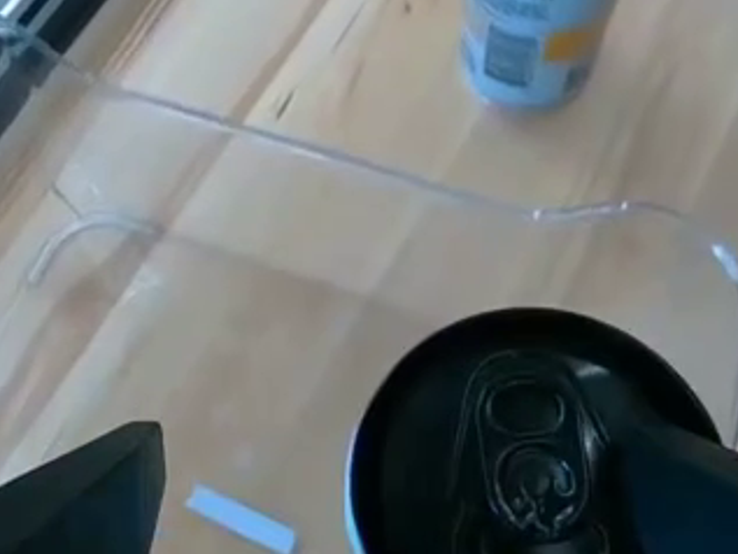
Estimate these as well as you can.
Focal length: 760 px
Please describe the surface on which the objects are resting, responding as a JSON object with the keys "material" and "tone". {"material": "wood", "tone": "light"}
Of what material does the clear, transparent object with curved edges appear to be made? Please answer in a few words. Clear plastic
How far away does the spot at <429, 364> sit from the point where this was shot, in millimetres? I'd estimate 114 mm.
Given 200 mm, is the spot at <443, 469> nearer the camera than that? Yes
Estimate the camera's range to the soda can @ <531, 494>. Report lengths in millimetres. Around 106 mm.
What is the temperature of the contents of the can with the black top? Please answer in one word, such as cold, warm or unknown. Unknown
